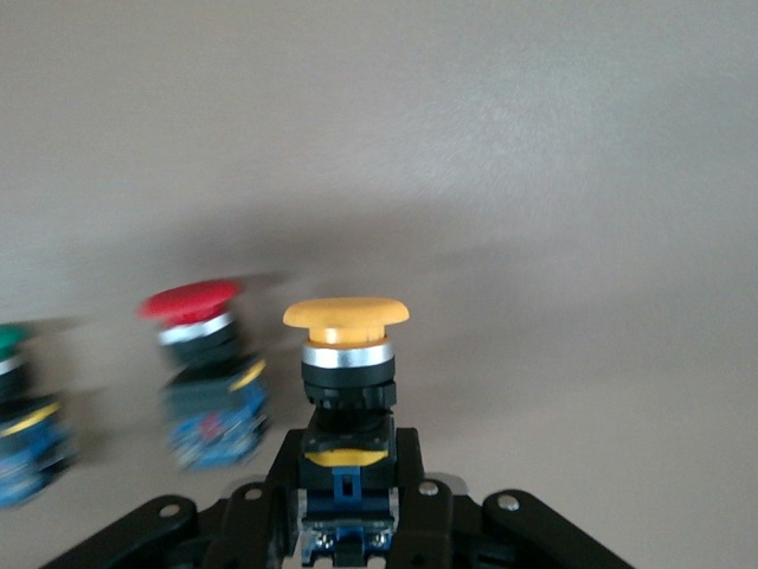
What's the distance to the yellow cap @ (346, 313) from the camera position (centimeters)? 13.6 cm
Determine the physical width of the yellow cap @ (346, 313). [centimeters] 1.6 cm
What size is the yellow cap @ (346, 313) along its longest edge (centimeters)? 3.8 cm
